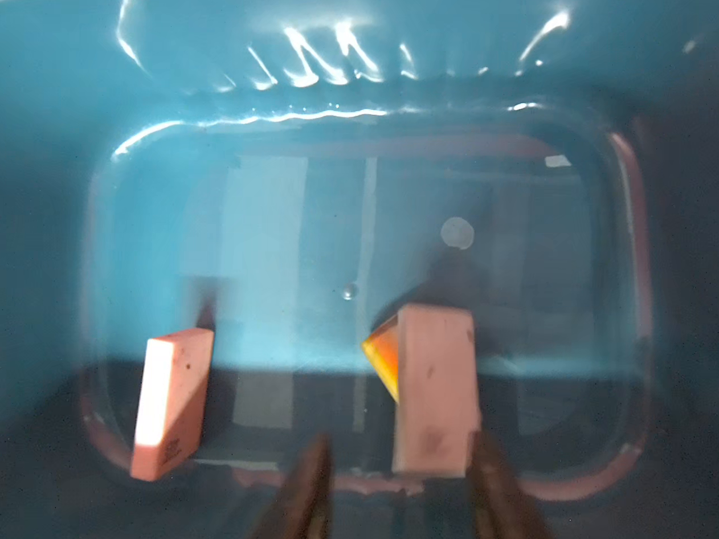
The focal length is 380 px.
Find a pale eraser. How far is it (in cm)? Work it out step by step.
Position in the image: (443, 442)
Opposite edges: (399, 389), (477, 391)
Apparent size = √((477 − 399)² + (391 − 389)²) = 78 px
Real size ≈ 2.5 cm
Distance from the camera = focal length × real size ÷ apparent size = 380 × 2.5 ÷ 78 = 12.2 cm
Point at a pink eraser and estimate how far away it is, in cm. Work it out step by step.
Position in the image: (177, 354)
Opposite edges: (140, 400), (204, 408)
Apparent size = √((204 − 140)² + (408 − 400)²) = 64 px
Real size ≈ 2.3 cm
Distance from the camera = focal length × real size ÷ apparent size = 380 × 2.3 ÷ 64 = 13.7 cm
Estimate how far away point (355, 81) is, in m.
0.148
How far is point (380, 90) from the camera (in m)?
0.150
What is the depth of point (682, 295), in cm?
12.3
